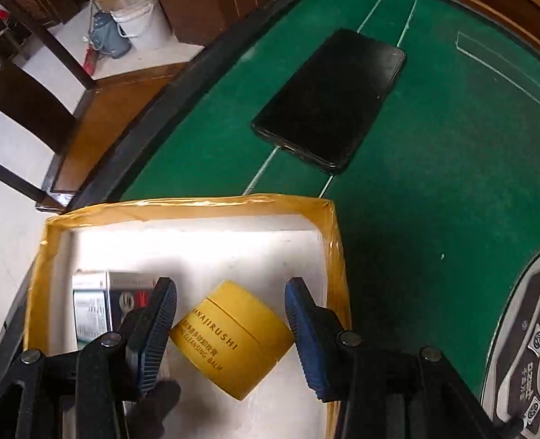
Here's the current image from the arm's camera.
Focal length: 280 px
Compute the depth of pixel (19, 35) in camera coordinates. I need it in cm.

~176.8 cm

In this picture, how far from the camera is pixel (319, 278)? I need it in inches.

~6.3 in

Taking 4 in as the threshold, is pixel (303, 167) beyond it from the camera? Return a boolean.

true

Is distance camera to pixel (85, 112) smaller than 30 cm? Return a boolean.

false

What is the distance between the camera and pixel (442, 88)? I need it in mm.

~206 mm

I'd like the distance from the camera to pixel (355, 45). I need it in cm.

~21.9 cm

